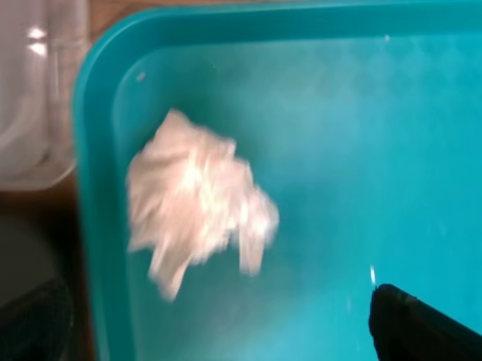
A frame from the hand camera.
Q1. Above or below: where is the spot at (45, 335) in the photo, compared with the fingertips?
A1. below

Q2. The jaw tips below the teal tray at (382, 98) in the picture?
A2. yes

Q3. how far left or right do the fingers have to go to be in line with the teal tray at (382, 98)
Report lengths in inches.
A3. 3 in to the right

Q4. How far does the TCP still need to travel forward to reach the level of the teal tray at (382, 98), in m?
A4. 0.10 m

